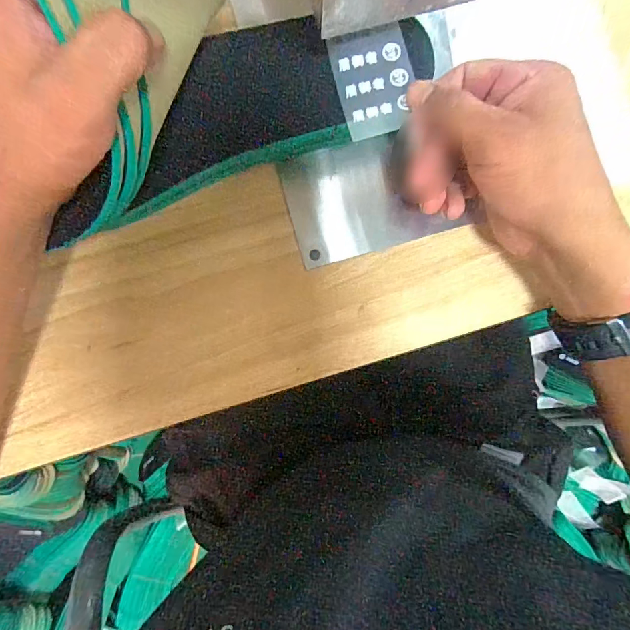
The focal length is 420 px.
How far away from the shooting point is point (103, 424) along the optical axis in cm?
25.9

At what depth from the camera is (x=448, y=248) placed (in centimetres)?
27.0

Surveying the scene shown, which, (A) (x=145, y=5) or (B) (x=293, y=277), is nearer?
(A) (x=145, y=5)

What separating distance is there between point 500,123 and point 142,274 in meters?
0.22

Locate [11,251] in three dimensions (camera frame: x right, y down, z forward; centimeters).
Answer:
(-14.3, -3.0, 19.7)

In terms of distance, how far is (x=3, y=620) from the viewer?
2.445 ft

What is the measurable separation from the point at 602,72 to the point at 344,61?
17.7 centimetres

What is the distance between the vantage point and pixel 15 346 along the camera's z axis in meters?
0.22

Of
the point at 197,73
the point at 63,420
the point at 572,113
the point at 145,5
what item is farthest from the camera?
the point at 63,420

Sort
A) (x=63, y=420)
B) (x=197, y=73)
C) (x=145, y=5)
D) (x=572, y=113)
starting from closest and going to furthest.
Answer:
(x=145, y=5) → (x=572, y=113) → (x=197, y=73) → (x=63, y=420)

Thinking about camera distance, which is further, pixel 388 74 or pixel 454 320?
pixel 454 320

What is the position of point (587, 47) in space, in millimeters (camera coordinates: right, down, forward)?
(178, -175, 273)

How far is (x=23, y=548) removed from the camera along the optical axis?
30.79 inches

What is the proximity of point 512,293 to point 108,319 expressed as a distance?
0.848 feet

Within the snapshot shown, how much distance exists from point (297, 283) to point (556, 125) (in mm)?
158

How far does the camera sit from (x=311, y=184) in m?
0.27

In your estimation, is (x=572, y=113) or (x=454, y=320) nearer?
(x=572, y=113)

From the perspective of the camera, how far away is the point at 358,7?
0.20 meters

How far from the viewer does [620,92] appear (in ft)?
0.90

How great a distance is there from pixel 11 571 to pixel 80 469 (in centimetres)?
24.4

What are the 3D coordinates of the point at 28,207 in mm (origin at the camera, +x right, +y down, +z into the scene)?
(-129, -48, 187)

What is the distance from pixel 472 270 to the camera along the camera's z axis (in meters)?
0.27

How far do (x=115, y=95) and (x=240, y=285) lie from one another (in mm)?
127
